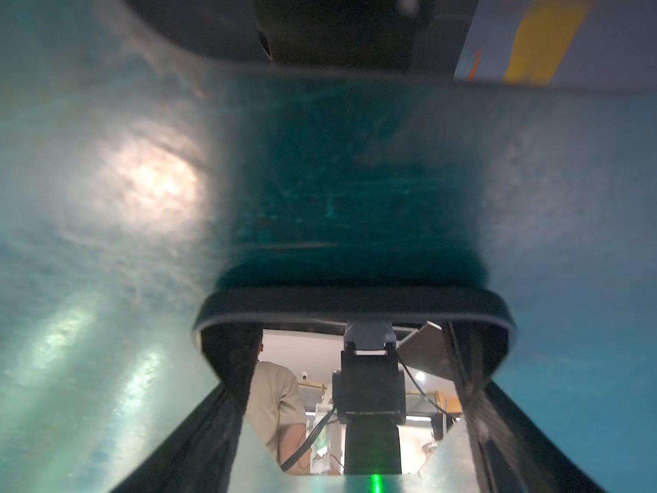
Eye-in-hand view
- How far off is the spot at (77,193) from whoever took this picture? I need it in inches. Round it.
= 2
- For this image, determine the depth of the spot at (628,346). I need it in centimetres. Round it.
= 9
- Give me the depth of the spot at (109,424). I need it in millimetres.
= 135
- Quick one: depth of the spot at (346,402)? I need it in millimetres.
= 98
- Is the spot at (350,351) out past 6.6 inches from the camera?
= No
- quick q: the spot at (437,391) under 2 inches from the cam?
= No
